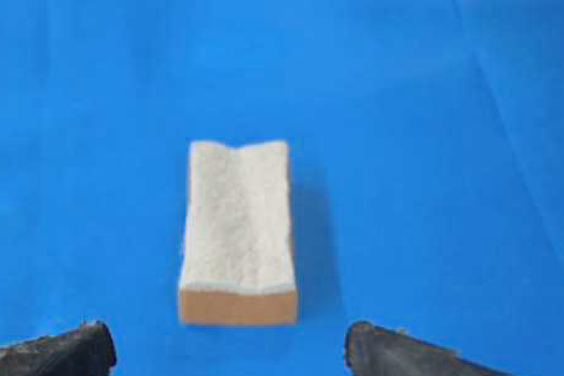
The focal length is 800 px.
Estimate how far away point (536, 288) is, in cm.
41.0
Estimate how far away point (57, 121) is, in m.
0.510
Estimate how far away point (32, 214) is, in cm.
45.9
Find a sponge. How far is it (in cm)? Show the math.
Location: (239, 233)
Edge pixels: (184, 233), (291, 233)
Size in the image = 291 − 184 = 107 px
Actual size ≈ 5.3 cm
Distance = focal length × actual size / size in the image = 800 × 5.3 / 107 = 39.6 cm
